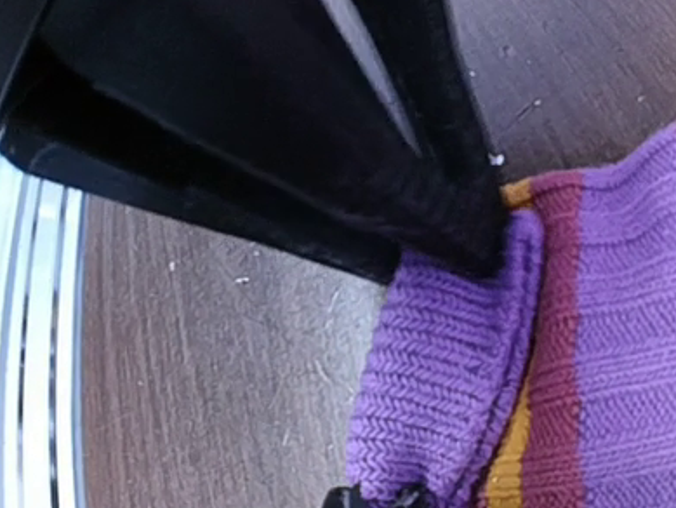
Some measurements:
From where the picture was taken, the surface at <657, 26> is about 10cm away.
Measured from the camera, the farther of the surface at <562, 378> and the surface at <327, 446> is the surface at <327, 446>.
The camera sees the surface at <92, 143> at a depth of 8cm.
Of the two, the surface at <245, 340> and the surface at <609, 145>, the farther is the surface at <245, 340>.
